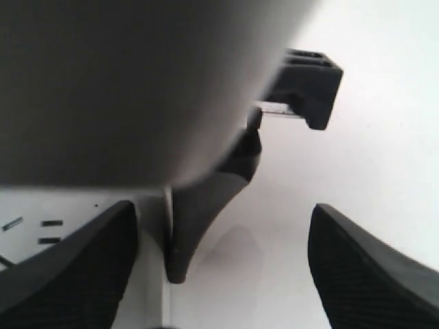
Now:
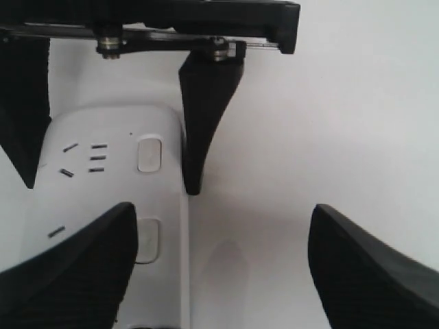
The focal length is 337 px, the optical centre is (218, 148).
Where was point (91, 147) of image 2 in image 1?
[42, 224]
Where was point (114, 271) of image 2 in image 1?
on the gripper
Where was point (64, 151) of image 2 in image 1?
[2, 224]
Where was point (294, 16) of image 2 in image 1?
moved
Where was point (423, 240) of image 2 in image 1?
out of view
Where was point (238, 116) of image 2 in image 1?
hidden
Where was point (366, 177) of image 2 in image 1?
[403, 250]
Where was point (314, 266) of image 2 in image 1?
on the gripper
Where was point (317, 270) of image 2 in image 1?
on the gripper
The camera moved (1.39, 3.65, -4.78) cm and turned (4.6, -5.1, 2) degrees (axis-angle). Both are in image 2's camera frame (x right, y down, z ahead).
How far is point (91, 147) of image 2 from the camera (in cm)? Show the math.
Match in image 1: (42, 224)
Lens distortion: small
With the camera's turn undone = (42, 224) rotated by (-4.6, 5.1, -2) degrees = (78, 255)
Shift in y = 255 - 147 = 108 px
Pixels from centre = 255 - 148 = 107 px
Depth = (focal length * move down - pixels from centre * move ahead) / shift = (337 * 3.65 - 107 * (-4.78)) / 108 = (1230.05 - (-511.46)) / 108 = 1741.51 / 108 = 16.1 cm
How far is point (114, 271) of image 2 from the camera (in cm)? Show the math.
Match in image 1: it moves with the camera, so can't triangulate
Estimated depth ~ 10.0 cm
